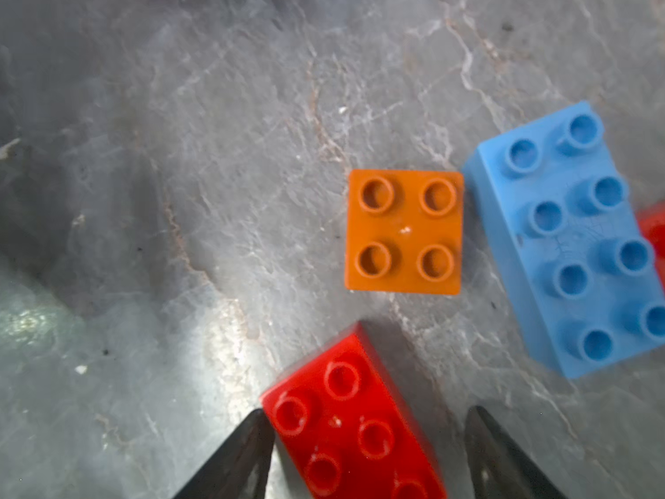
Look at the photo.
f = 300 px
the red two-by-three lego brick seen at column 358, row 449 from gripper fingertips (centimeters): 1.4
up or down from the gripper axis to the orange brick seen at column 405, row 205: up
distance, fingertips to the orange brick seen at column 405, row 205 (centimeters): 6.5
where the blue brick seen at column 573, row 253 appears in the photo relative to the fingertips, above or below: above
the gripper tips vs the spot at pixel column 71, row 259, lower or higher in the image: lower
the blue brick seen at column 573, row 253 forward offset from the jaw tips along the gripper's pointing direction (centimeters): 0.8
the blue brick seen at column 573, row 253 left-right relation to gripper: right
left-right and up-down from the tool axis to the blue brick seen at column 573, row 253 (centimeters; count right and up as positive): [5.4, 5.3]
